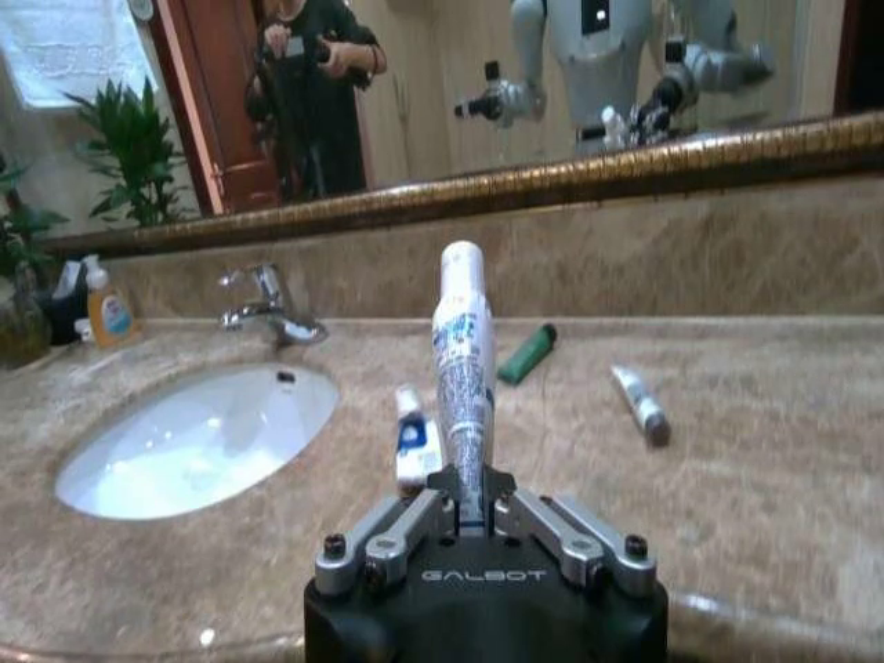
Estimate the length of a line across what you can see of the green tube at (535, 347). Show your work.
Actual span ≈ 9.9 cm
Edges: (504, 380), (554, 329)
Span in pixels = √((554 − 504)² + (380 − 329)²) = 71 px
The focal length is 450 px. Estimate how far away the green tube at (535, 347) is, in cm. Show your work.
Depth = focal length × actual span / span in pixels = 450 × 9.9 / 71 = 62.7 cm
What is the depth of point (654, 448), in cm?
43.5
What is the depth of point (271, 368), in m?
0.854
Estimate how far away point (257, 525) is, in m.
0.460
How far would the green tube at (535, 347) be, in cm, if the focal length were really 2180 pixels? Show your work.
Depth = focal length × actual span / span in pixels = 2180 × 9.9 / 71 = 304.0 cm
